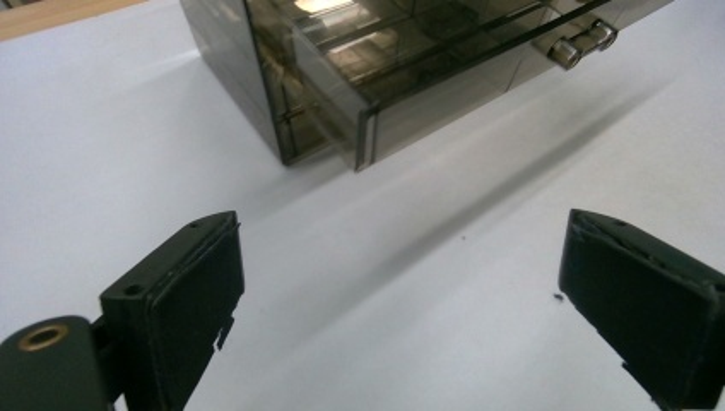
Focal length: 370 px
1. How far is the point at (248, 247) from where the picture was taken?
It's 192 millimetres away.
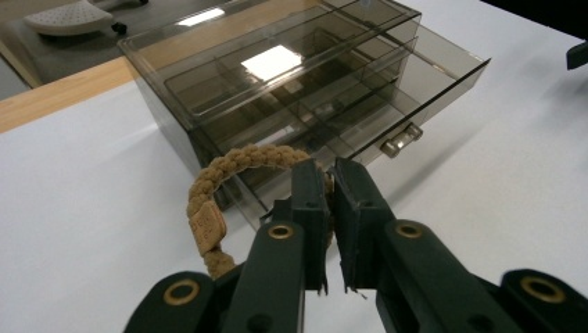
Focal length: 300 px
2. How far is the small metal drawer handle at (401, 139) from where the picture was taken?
It's 206 millimetres away.
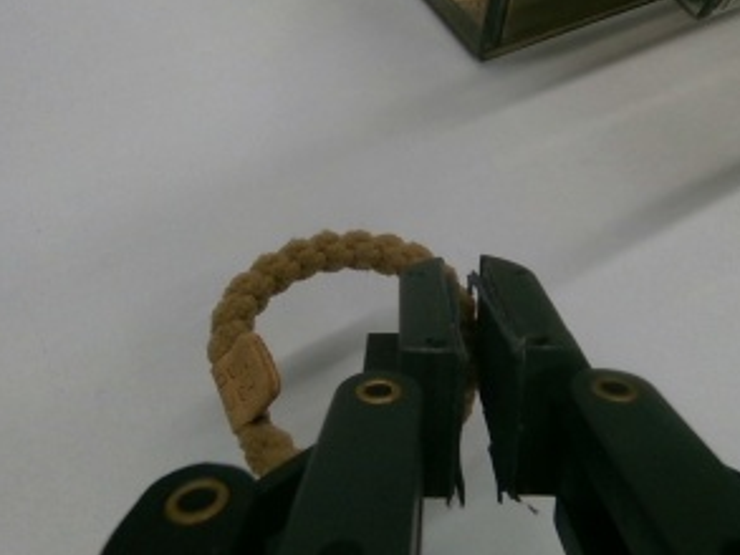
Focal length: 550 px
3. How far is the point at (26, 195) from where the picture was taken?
It's 177 millimetres away.
